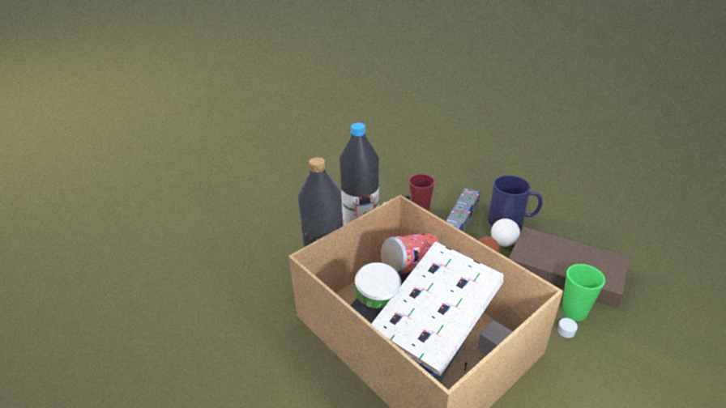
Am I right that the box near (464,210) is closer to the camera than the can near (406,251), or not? no
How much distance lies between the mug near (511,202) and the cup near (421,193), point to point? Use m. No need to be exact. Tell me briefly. Just about 0.22 metres.
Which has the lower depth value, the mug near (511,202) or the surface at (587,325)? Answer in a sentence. The surface at (587,325) is nearer the lens.
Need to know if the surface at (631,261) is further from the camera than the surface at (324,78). no
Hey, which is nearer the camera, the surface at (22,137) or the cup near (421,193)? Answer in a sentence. The nearer one is the cup near (421,193).
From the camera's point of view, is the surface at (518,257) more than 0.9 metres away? yes
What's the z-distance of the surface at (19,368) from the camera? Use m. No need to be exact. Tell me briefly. Looks like 0.97 metres.
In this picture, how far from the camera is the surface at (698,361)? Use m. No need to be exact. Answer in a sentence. The depth is 0.95 metres.
